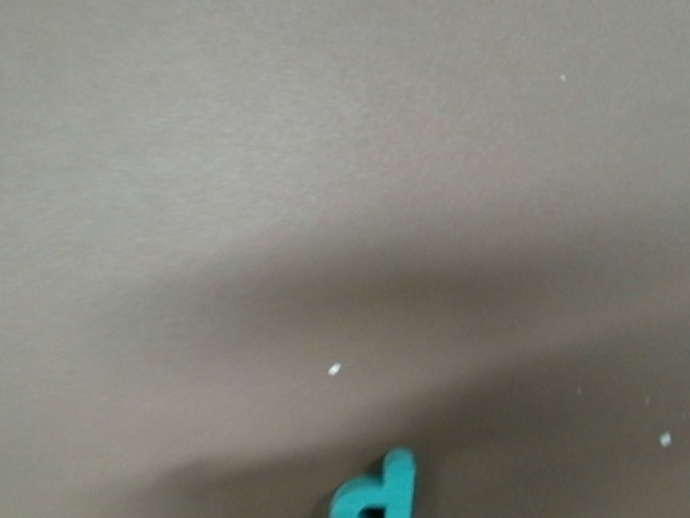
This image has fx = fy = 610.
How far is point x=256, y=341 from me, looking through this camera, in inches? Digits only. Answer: 7.5
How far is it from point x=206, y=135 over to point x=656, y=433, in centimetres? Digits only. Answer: 17.2
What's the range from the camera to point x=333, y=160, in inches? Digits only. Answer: 7.4
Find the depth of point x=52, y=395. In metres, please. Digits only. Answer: 0.189
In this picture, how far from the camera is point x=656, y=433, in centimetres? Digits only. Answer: 19.7
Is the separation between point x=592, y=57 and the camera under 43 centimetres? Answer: Yes
